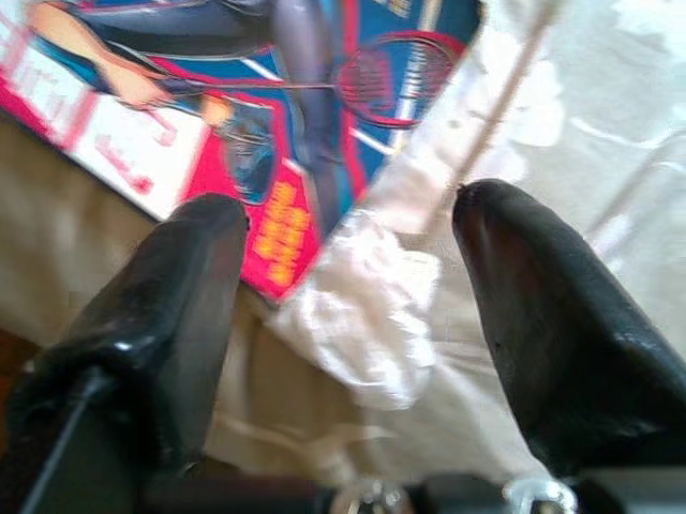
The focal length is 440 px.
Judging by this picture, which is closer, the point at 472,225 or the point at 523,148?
the point at 472,225

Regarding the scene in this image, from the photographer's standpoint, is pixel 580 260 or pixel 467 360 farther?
pixel 467 360

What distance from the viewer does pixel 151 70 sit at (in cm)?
16.2

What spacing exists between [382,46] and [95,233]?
0.135m

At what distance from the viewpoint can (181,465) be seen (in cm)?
6.6

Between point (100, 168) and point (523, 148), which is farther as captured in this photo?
point (523, 148)

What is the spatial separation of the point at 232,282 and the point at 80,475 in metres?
0.043

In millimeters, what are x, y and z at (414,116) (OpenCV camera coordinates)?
(30, -56, 174)

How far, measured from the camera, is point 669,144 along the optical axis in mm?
206

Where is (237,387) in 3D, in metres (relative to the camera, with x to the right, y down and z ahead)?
(-0.041, 0.054, 0.172)

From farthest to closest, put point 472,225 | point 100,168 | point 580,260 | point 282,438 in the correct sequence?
point 282,438 > point 100,168 > point 472,225 > point 580,260

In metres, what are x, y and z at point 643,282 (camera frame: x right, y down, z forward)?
(0.138, 0.013, 0.192)

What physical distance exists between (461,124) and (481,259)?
0.385ft

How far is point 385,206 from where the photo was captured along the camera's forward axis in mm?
169

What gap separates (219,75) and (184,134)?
0.027 metres

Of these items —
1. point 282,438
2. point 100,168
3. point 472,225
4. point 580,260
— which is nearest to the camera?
point 580,260

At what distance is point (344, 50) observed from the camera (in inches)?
6.80

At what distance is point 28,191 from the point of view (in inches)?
6.40

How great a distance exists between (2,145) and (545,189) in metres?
0.220

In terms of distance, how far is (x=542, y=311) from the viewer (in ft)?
0.210

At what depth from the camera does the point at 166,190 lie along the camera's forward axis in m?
0.156

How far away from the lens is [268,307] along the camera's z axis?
16.2cm

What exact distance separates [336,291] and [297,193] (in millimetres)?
40
